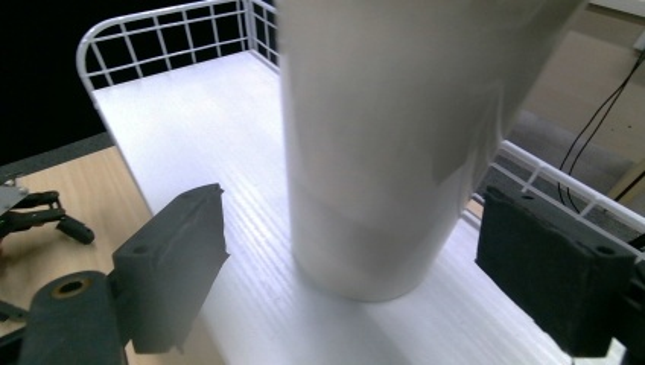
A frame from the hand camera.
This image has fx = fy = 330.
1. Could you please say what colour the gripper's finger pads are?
The gripper's finger pads are black.
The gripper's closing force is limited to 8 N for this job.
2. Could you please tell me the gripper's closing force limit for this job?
The closing force limit is 8 N.
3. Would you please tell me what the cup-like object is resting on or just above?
The cup-like object is over the white surface inside the wire-sided rack.
4. Checking: how far is the surface at (271, 195) from the tumbler at pixel (388, 152), in centimeters? Return JSON.
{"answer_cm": 11.6}
5. Measure the surface at (323, 125) to the surface at (314, 69), straight line. Answer in centimeters. Return JSON.
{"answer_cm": 1.8}
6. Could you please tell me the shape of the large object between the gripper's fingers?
It is round and tapered, narrower at the bottom than at the top.
